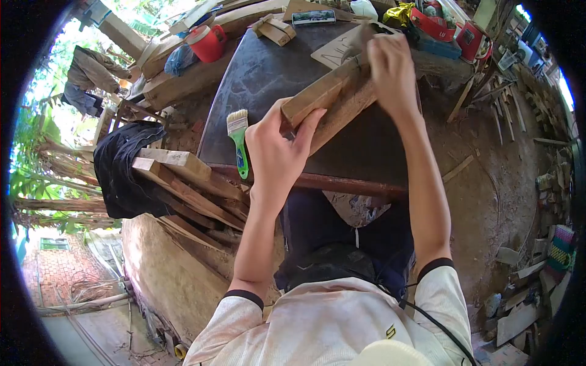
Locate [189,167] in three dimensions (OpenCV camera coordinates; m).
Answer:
(-0.271, -0.055, 0.418)

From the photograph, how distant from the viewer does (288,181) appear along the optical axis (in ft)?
0.816

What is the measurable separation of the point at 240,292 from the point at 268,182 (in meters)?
0.235

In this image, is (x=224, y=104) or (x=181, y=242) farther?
(x=181, y=242)

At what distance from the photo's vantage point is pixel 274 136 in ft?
0.704

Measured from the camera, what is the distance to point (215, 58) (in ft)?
2.821

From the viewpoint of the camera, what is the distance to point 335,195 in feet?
3.635

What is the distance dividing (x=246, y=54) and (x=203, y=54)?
526 millimetres

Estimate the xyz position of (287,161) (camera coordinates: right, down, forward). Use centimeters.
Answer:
(-1.1, -3.4, 23.0)

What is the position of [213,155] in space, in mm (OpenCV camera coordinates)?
(-237, -96, 490)

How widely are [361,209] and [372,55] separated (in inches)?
38.67

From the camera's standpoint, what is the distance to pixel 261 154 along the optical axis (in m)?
0.223

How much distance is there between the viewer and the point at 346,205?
1112 millimetres

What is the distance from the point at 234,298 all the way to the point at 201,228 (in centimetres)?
67.3

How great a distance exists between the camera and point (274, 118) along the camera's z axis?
21.1 cm

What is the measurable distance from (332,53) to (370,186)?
1.357 ft

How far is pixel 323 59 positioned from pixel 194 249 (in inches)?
55.44

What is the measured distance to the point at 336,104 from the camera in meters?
0.270

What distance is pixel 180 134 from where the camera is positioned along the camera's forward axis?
1437mm
